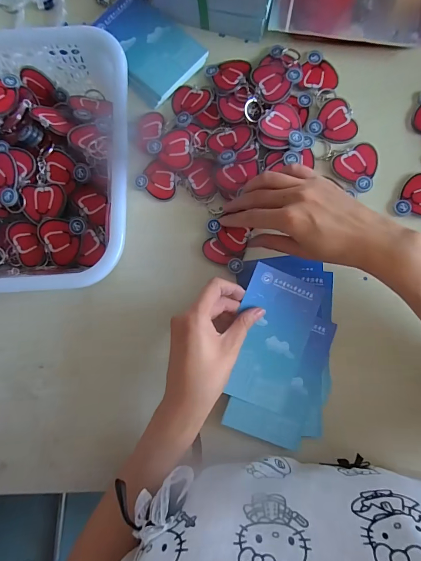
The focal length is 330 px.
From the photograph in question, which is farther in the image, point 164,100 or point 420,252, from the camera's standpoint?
point 164,100

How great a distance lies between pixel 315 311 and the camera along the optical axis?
341 mm

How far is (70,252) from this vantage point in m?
0.35

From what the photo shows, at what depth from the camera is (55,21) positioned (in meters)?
0.42

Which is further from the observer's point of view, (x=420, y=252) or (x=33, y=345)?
(x=33, y=345)

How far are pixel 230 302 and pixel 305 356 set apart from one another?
9.8cm

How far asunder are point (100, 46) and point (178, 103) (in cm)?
9.8

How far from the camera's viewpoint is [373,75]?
0.38m

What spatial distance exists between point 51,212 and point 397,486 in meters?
0.39

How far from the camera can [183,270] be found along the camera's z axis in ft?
1.24

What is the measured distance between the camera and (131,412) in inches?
14.58

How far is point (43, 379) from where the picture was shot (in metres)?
0.36

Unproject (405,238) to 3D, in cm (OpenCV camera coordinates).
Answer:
(16.3, -3.5, 27.3)

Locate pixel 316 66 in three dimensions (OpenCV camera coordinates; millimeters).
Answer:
(127, -257, 392)

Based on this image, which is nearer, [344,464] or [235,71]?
[344,464]

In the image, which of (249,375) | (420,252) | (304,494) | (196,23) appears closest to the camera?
(304,494)

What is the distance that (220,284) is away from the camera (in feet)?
1.00

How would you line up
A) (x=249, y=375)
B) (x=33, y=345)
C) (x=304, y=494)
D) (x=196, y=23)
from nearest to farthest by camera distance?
(x=304, y=494), (x=249, y=375), (x=33, y=345), (x=196, y=23)

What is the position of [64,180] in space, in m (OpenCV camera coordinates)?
(-0.158, -0.108, 0.353)

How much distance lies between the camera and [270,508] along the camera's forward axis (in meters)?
0.23

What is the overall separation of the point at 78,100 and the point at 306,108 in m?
0.27

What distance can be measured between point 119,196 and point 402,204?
30.1cm

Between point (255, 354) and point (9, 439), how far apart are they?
0.921ft
